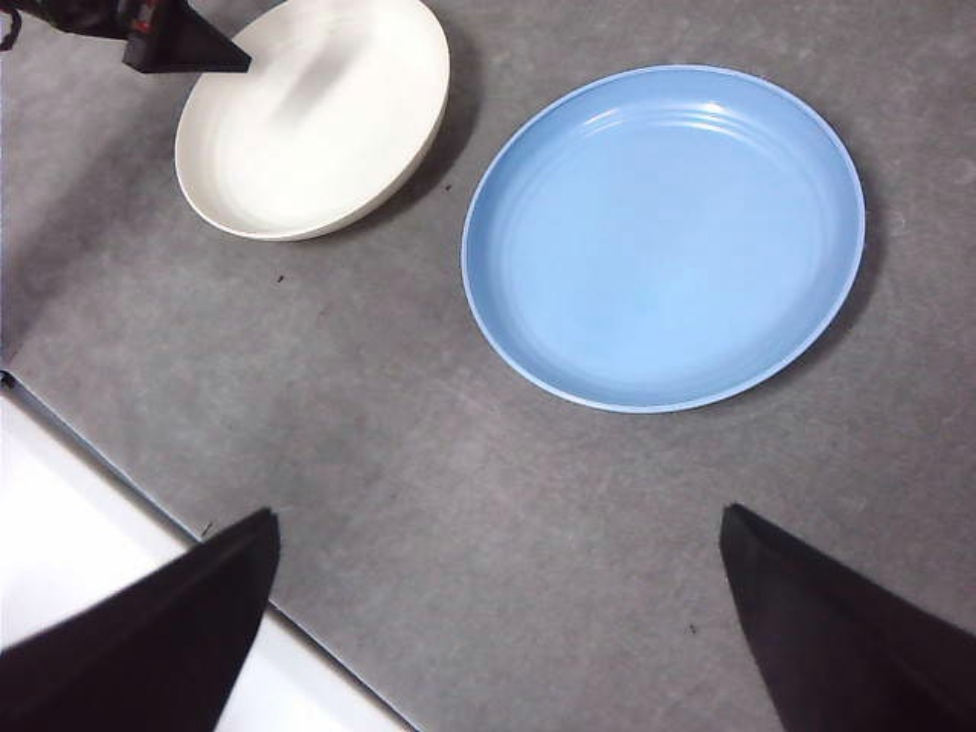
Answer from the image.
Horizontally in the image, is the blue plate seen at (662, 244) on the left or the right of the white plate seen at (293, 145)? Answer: right
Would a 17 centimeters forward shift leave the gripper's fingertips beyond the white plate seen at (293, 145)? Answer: no
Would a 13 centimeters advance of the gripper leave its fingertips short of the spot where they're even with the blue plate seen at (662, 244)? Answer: yes
